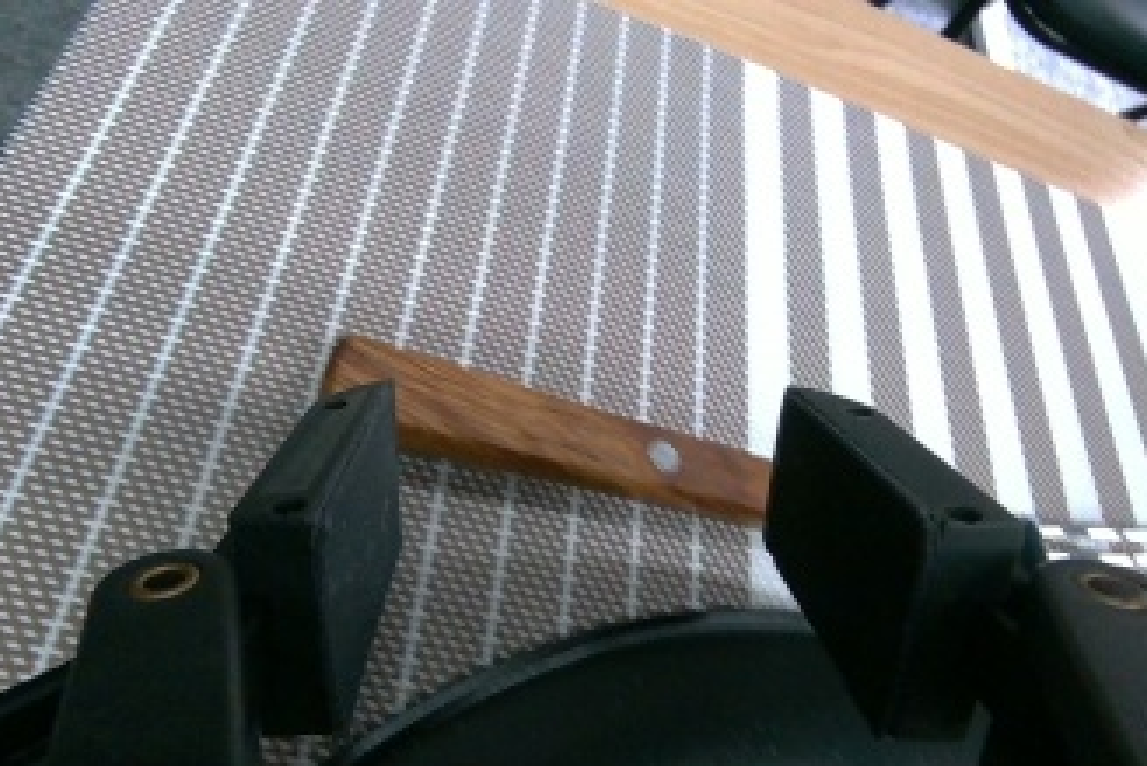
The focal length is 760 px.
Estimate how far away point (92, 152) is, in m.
0.143
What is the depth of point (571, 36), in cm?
20.0
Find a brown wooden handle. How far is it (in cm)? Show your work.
Pixel: (477, 421)
Edges: (534, 475), (557, 401)
Span in the image = sqrt((557 - 534)^2 + (475 - 401)^2) = 77 px
Physical span: about 1.4 cm
Distance = focal length * physical span / span in the image = 760 * 1.4 / 77 = 13.8 cm
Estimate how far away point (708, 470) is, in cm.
14.5
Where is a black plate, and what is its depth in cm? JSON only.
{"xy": [669, 725], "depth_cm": 11.1}
